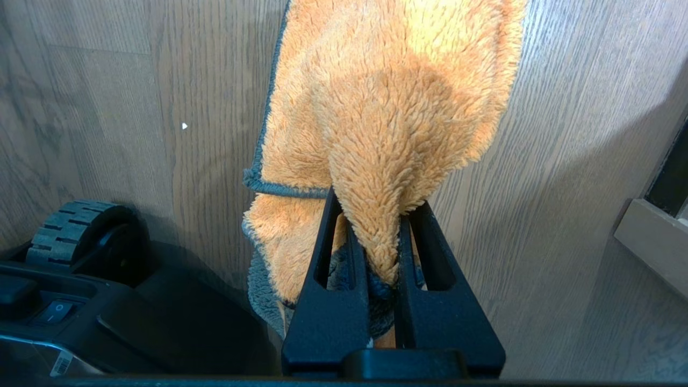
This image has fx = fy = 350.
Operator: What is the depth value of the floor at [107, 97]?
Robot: 0.430 meters.
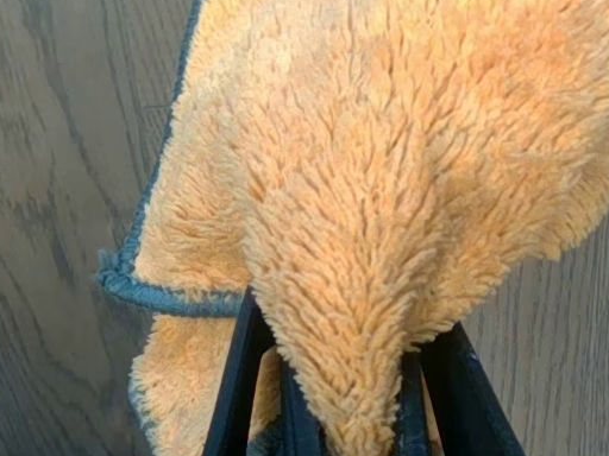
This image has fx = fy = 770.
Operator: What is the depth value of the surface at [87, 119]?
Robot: 0.426 meters.
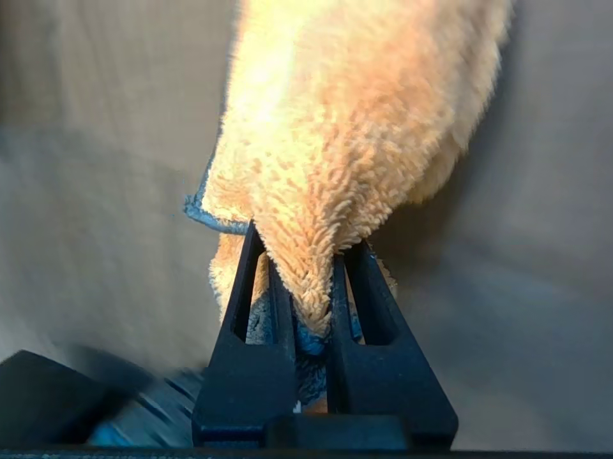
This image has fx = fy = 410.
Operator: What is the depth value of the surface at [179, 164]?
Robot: 0.213 meters.
